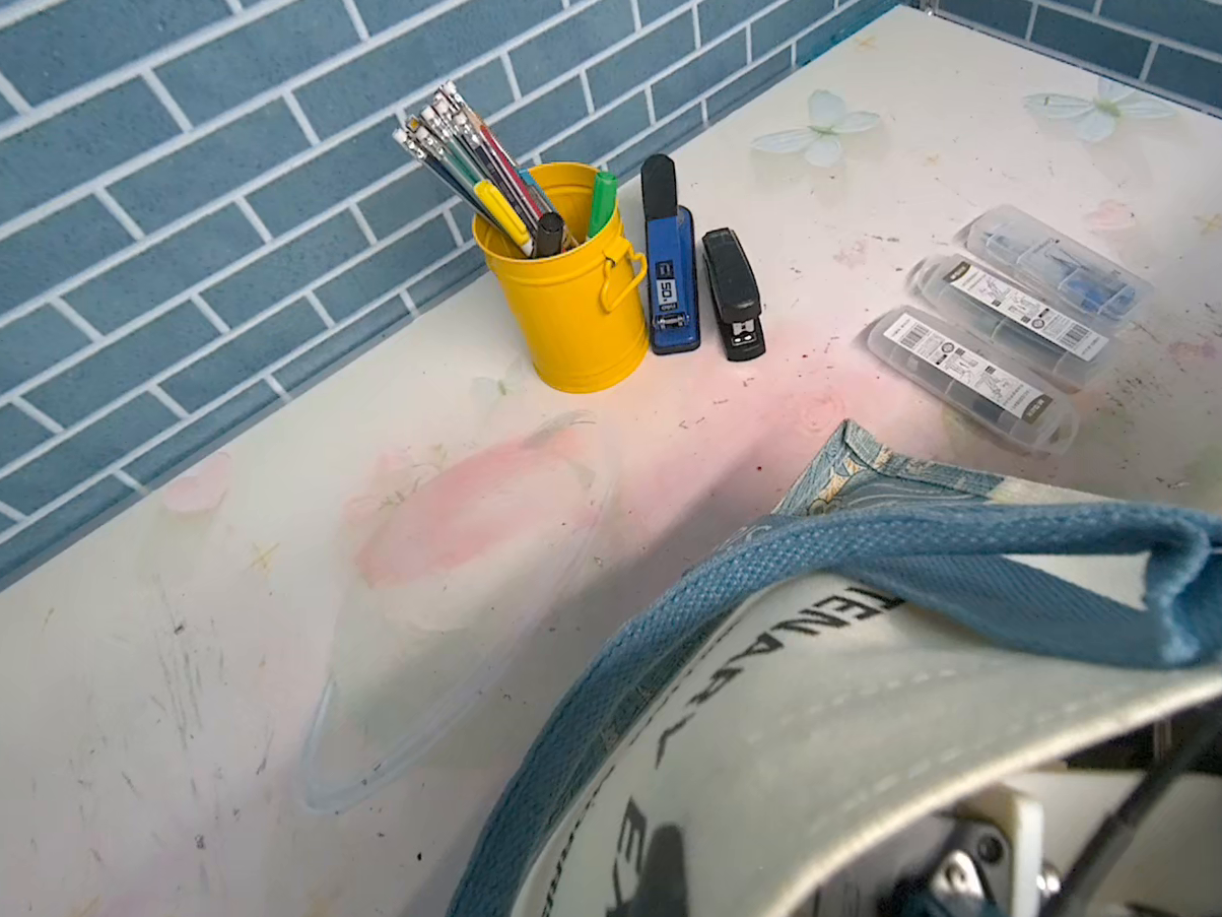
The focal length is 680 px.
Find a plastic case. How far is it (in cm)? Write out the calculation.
Location: (920, 344)
Opposite edges: (882, 316), (1071, 439)
Apparent size = √((1071 − 882)² + (439 − 316)²) = 225 px
Physical size ≈ 14.3 cm
Distance = focal length × physical size / apparent size = 680 × 14.3 / 225 = 43.2 cm
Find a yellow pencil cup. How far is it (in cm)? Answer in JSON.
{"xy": [574, 293], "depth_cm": 43.8}
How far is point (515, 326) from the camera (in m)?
0.55
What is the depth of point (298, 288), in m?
0.53
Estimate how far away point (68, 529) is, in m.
0.51
